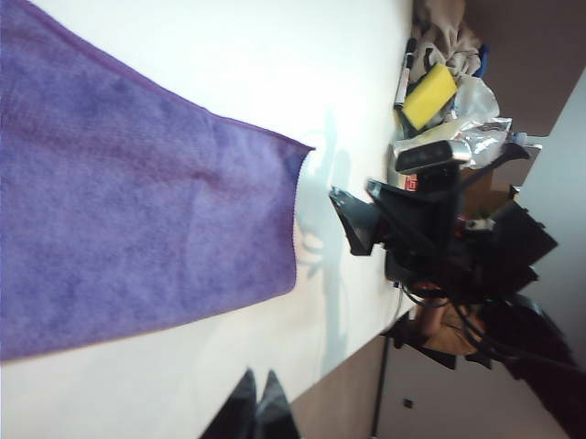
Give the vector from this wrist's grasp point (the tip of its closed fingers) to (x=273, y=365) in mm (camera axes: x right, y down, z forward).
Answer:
(-20, 116, 346)

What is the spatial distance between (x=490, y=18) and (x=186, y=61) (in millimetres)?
771

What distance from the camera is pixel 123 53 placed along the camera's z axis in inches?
8.51

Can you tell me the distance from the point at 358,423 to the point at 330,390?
110.0cm

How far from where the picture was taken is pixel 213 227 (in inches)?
11.86

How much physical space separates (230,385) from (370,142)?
43.1 centimetres

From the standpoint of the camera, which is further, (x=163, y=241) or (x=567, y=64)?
(x=567, y=64)

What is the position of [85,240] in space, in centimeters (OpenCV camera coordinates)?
(-10.7, 1.0, 20.7)

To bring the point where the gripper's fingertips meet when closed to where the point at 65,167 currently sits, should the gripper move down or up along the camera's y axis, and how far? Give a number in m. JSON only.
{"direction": "up", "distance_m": 0.062}

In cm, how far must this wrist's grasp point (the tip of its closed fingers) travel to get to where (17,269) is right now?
14.3

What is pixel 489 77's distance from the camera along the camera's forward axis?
3.548 ft

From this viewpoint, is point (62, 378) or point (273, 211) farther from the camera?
point (273, 211)

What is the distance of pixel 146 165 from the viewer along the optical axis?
233mm

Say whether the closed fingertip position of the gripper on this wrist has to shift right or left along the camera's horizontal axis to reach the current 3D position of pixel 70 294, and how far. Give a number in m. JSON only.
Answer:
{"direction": "left", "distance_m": 0.104}

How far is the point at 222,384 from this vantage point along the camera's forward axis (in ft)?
1.153

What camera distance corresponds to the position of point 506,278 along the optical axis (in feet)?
1.318

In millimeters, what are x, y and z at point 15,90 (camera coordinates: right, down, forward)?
(-115, -53, 168)

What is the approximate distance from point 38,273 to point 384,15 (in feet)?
1.958

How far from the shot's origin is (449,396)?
412.0cm

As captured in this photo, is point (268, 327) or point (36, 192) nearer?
point (36, 192)

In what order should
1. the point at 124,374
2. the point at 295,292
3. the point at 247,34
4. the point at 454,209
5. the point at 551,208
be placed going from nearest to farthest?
the point at 124,374 < the point at 247,34 < the point at 454,209 < the point at 295,292 < the point at 551,208

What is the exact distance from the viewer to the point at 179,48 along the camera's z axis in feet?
0.830

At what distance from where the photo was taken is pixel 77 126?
0.194 meters

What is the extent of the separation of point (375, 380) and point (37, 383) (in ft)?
14.898

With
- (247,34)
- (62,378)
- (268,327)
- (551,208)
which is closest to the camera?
(62,378)

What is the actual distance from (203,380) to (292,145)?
221mm

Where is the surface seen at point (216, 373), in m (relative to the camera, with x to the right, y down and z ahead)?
(-0.069, 0.126, 0.342)
